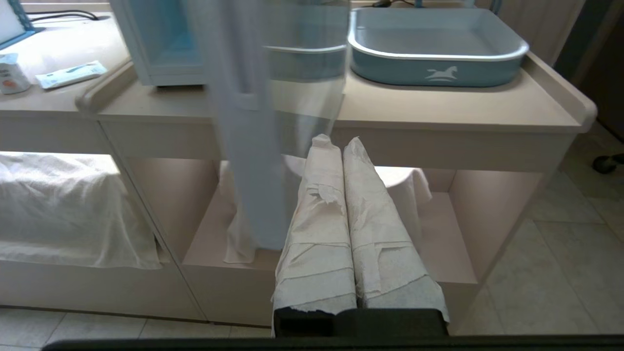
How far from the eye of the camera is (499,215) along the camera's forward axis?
0.740 meters

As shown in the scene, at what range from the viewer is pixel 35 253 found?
932 millimetres

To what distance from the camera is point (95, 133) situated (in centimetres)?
60.3

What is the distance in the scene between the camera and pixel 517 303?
3.981 ft

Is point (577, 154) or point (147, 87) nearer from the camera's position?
point (147, 87)

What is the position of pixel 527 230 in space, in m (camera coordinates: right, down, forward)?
(0.994, 0.254, 1.452)

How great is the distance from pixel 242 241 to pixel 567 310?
1.257 m

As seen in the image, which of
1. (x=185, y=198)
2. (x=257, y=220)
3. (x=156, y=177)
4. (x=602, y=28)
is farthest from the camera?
(x=602, y=28)

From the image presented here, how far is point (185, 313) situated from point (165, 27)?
0.939 m

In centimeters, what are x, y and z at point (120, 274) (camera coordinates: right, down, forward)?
(-58.9, 30.2, 96.2)

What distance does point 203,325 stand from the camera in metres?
1.155

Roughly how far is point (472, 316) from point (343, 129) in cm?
104.8

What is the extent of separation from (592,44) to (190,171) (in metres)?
2.486

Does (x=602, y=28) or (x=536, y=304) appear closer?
(x=536, y=304)

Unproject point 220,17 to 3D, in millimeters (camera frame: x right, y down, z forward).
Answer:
(-51, -87, 174)

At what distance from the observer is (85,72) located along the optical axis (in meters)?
0.678

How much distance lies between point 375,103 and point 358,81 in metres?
0.088

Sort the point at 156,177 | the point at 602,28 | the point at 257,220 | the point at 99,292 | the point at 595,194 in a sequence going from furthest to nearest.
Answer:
the point at 602,28
the point at 595,194
the point at 99,292
the point at 156,177
the point at 257,220

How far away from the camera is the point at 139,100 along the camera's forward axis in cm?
58.9

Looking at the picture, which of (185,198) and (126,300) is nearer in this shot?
(185,198)

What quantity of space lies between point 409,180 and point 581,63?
211.3cm

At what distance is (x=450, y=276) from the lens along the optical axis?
0.855m

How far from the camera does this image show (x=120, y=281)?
0.992m
